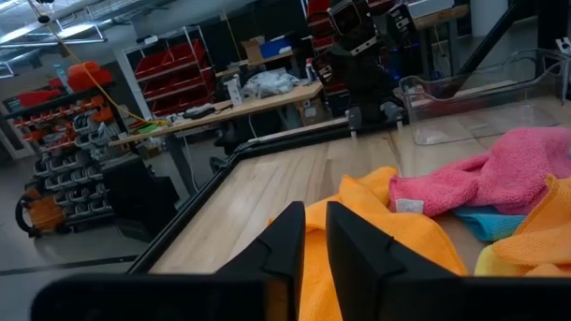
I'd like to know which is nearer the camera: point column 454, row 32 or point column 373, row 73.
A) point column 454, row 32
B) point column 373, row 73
B)
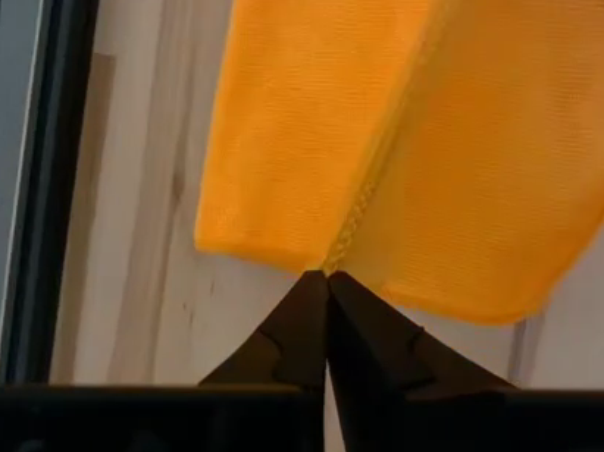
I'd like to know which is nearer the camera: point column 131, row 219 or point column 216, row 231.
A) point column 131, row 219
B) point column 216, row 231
B)
